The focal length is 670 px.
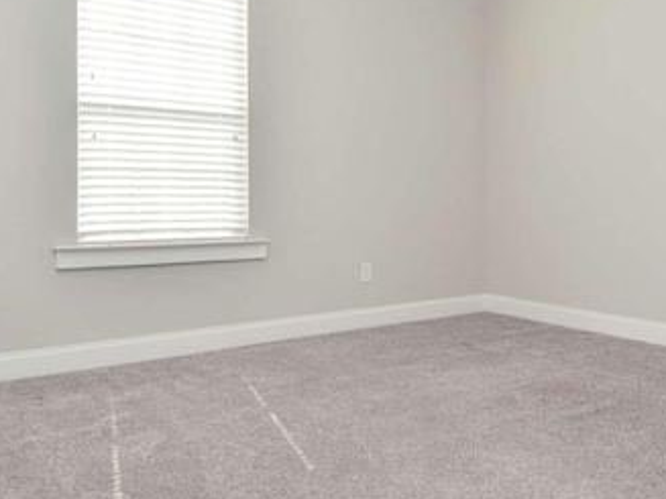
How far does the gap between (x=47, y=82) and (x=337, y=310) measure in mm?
2033

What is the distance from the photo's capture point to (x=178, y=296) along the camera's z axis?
12.2 ft

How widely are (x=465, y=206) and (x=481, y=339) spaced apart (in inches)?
46.9

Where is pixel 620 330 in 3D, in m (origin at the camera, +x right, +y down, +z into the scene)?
(1.74, 0.49, 3.91)

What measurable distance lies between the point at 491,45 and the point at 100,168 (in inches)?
113

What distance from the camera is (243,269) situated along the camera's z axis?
3910 millimetres

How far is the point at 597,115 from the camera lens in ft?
13.1

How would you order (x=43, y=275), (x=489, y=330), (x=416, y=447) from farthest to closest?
1. (x=489, y=330)
2. (x=43, y=275)
3. (x=416, y=447)

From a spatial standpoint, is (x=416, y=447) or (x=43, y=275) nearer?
(x=416, y=447)

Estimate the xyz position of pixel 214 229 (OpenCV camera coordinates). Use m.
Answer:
(-0.63, -0.12, 3.79)

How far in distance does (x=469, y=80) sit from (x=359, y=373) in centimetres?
250

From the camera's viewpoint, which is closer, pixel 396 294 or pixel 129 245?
pixel 129 245

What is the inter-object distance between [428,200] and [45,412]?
269 centimetres

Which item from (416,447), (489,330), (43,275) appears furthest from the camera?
(489,330)

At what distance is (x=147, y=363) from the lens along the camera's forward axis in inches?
141

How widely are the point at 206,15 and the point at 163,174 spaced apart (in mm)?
891

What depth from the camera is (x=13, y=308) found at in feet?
10.9

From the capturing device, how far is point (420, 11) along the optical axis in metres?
4.44

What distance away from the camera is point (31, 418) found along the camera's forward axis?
2747 mm

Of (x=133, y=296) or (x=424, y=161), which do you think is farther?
(x=424, y=161)

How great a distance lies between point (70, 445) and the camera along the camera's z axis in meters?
2.45

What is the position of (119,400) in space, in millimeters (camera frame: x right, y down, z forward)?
(-865, 613, 2956)

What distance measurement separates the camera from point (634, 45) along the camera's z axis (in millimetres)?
3740
